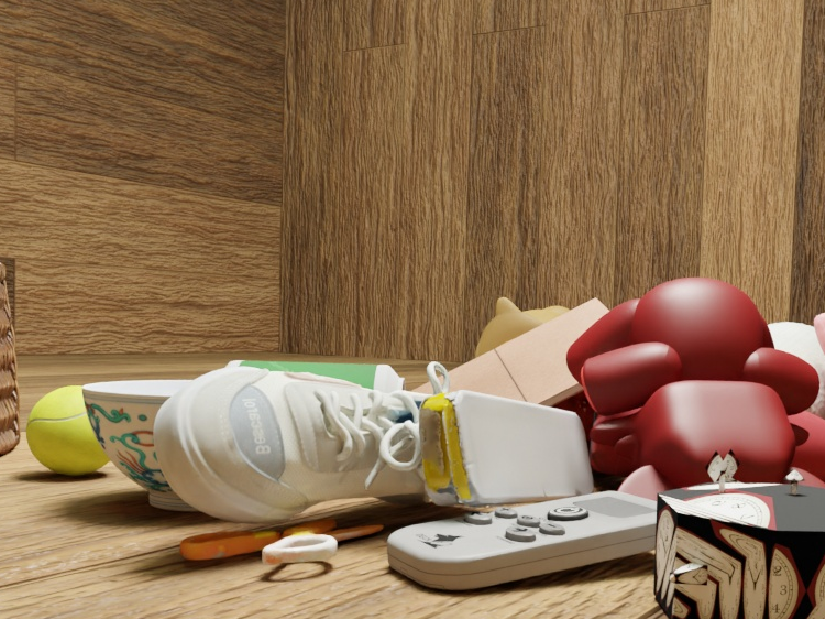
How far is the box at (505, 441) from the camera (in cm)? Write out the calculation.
Edges: (421, 448), (588, 448)
Actual size ≈ 10.2 cm
Apparent size = 588 − 421 = 167 px
Focal length ≈ 1010 px
Depth = focal length × actual size / apparent size = 1010 × 10.2 / 167 = 61.7 cm
